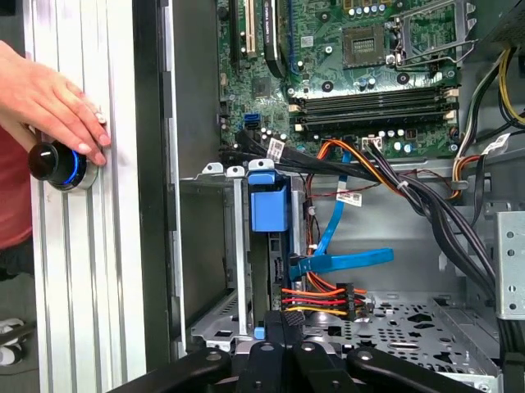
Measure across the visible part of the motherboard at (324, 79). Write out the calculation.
True size ≈ 24.4 cm
Edges: (220, 79), (458, 79)
Size in the image = 458 - 220 = 238 px
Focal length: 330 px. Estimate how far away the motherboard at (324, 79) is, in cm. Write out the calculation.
Distance from the camera = focal length × true size / size in the image = 330 × 24.4 / 238 = 33.8 cm
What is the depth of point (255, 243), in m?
0.223
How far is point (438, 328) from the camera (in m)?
0.269
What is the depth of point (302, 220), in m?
0.250
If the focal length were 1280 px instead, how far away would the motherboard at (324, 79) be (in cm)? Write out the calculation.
Distance from the camera = focal length × true size / size in the image = 1280 × 24.4 / 238 = 131.2 cm
